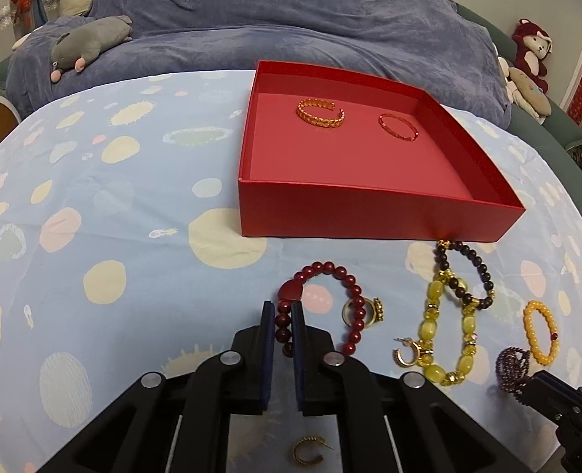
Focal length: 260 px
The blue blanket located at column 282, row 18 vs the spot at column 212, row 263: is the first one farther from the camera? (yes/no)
Yes
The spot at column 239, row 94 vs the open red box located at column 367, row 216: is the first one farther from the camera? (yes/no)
Yes
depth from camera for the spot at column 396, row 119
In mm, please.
Approx. 313mm
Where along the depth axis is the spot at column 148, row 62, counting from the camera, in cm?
Approx. 61.4cm
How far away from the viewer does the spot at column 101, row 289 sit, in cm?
Approx. 13.2cm
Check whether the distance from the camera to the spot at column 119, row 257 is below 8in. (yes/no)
Yes
